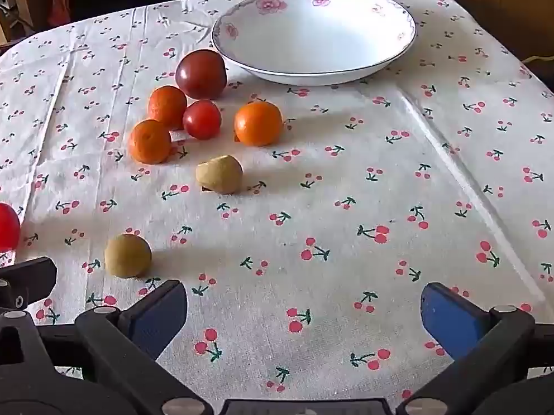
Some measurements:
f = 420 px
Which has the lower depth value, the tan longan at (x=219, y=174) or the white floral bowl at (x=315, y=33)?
The tan longan
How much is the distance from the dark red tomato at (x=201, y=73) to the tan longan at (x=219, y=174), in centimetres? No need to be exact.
Approx. 11 centimetres
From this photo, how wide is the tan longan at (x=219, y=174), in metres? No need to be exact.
Approx. 0.03 metres
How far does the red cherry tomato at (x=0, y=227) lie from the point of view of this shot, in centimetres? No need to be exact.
Approx. 21 centimetres
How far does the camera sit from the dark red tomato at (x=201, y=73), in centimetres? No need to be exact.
Approx. 31 centimetres
